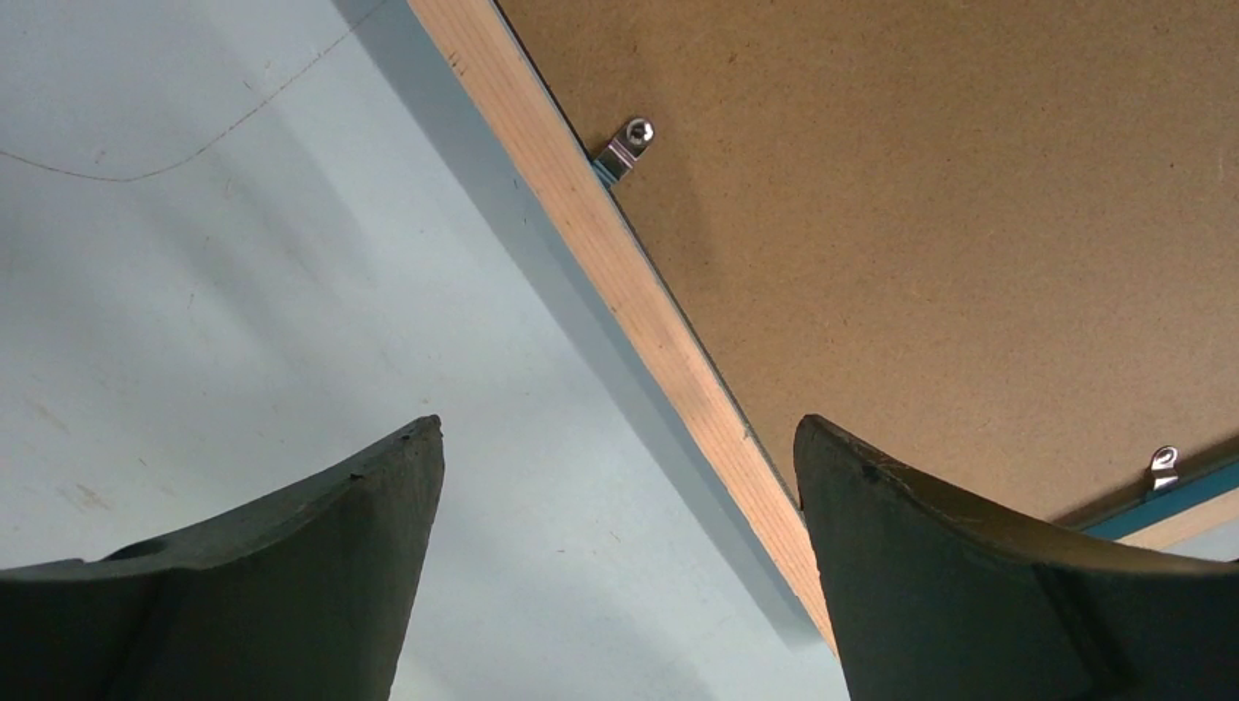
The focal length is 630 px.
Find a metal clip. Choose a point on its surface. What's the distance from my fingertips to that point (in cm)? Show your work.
Where the fingertips would meet: pixel (617, 431), depth ≈ 14.9 cm
Metal clip: pixel (621, 152), depth ≈ 15.3 cm
Forward = object depth − fingertip depth = 15.3 − 14.9 = 0.4 cm
Right of the fingertips ≈ 0.1 cm
Down from the fingertips ≈ -6.7 cm
Total distance = √(forward² + right² + down²) = √(0.4² + 0.1² + (-6.7)²) = 6.7 cm
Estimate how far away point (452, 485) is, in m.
0.203
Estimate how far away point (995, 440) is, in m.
0.205
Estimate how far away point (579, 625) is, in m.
0.236
